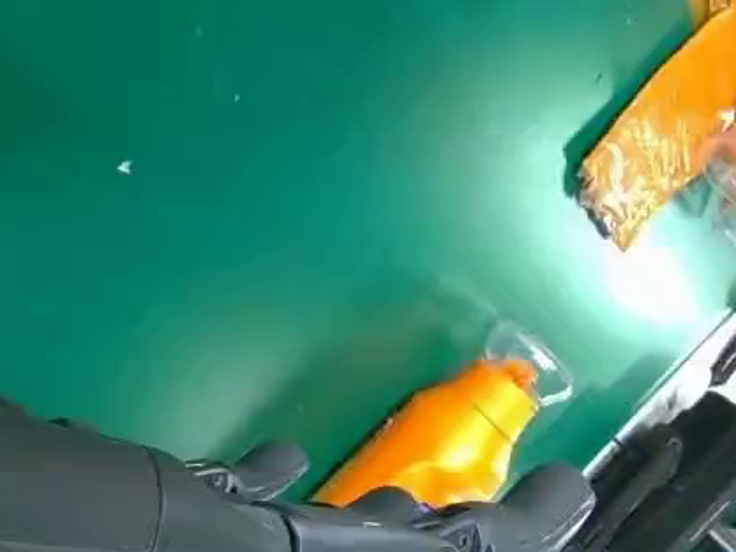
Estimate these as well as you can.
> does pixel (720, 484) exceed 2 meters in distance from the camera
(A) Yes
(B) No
(B) No
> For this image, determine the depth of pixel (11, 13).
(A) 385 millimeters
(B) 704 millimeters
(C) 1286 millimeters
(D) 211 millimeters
(D) 211 millimeters
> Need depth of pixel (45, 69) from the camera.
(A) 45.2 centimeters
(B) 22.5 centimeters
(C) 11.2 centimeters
(B) 22.5 centimeters
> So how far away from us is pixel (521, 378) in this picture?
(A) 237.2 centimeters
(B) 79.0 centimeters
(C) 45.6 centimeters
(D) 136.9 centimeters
(C) 45.6 centimeters
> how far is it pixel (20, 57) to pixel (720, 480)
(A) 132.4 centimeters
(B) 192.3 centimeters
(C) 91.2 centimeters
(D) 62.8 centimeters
(C) 91.2 centimeters
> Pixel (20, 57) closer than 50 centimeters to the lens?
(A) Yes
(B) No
(A) Yes
